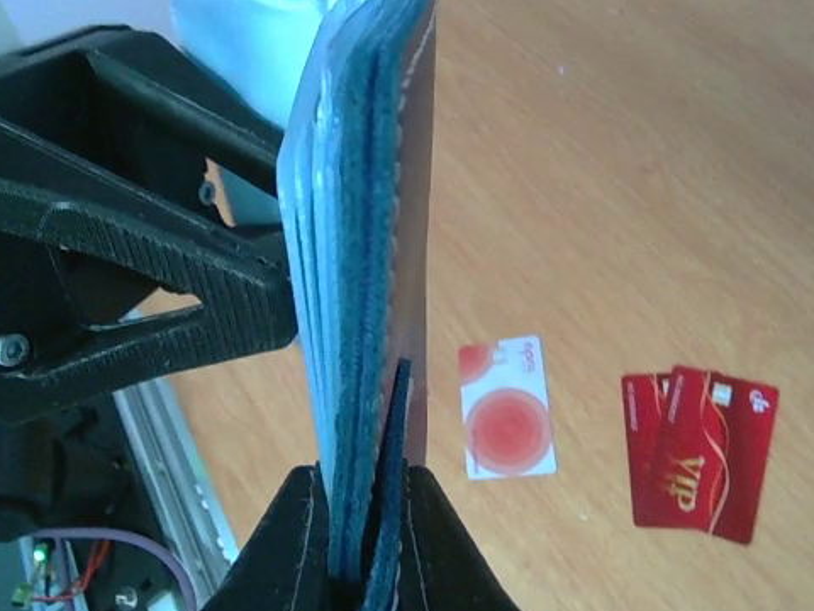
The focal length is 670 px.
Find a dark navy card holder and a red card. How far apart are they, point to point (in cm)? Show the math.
Dark navy card holder: pixel (368, 185), depth ≈ 7.5 cm
Red card: pixel (697, 447), depth ≈ 36.4 cm
Offset across the image ≈ 21.6 cm
Depth offset = 36.4 - 7.5 = 28.9 cm
Total distance = sqrt(offset across the image^2 + depth offset^2) = sqrt(21.6^2 + 28.9^2) = 36.1 cm
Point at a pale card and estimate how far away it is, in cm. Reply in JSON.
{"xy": [509, 408], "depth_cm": 41.6}
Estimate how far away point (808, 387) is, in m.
0.35
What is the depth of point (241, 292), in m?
0.11
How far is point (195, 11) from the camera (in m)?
0.14
